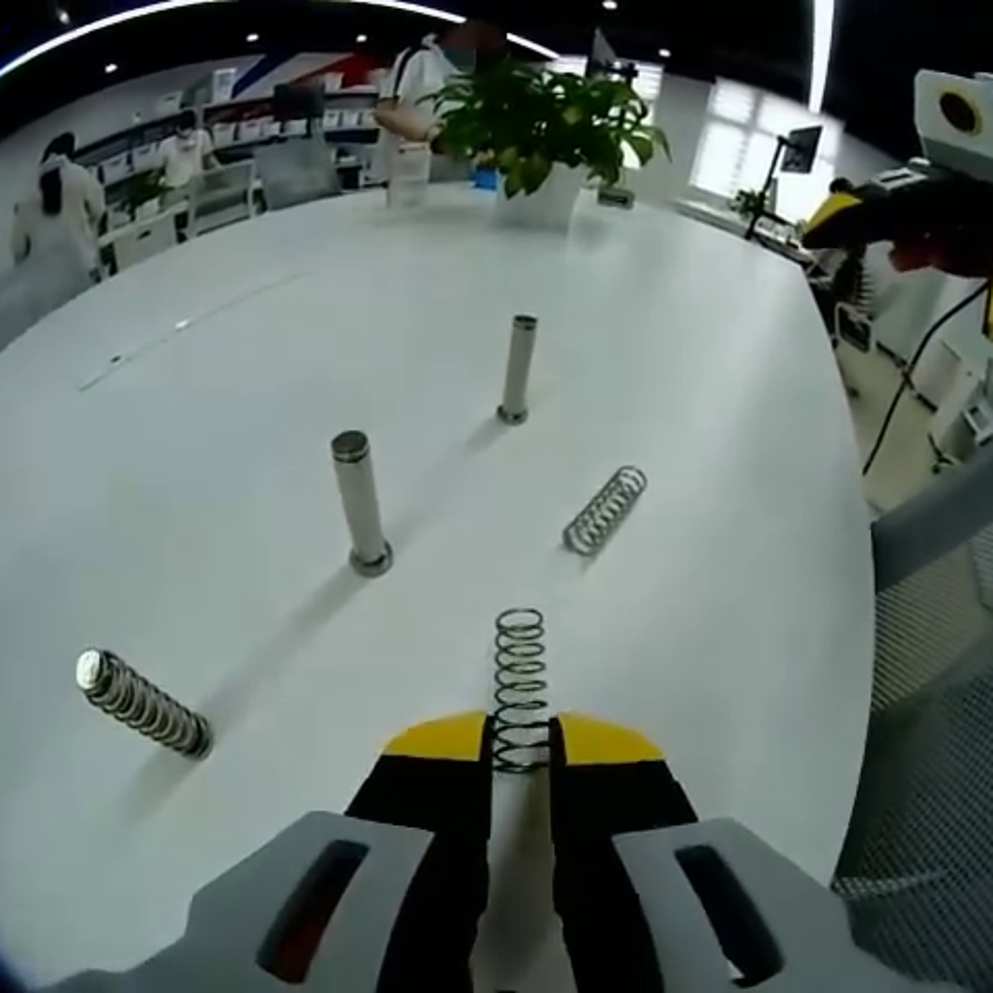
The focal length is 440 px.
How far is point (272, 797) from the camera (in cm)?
9.7
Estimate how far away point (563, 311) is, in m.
0.35
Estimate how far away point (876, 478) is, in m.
1.71
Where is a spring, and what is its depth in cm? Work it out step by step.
Position in the image: (522, 685)
Edge pixels: (493, 690), (545, 690)
Apparent size = 545 − 493 = 52 px
Actual size ≈ 1.7 cm
Distance = focal length × actual size ÷ apparent size = 440 × 1.7 ÷ 52 = 14.4 cm
